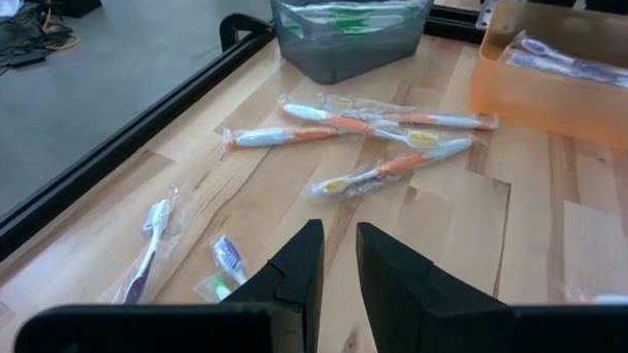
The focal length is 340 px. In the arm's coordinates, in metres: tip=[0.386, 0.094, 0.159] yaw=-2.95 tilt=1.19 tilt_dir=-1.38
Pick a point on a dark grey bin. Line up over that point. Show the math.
Dark grey bin: pixel (352, 32)
Going straight down, the gripper lands: below the picture
Offset right in the picture ≈ 0.045 m
Offset up in the picture ≈ 0.363 m
Picture right, in the arm's axes = (cos(yaw), sin(yaw)) = (cos(-2.95), sin(-2.95)) = (-0.982, -0.190)
Picture up, in the arm's axes = (-sin(yaw), cos(yaw)) = (0.190, -0.982)
Move = offset right × picture right + offset up × picture up = 0.045 × (-0.982, -0.190) + 0.363 × (0.190, -0.982) = (0.025, -0.365) m
New position = tip + move = (0.386, 0.094) + (0.025, -0.365) = (0.411, -0.271) m
Length of the move = √(0.025² + (-0.365)²) = 0.366 m
Lined up before the move (within 0.02 m)? 0.366 ≥ 0.02, so no
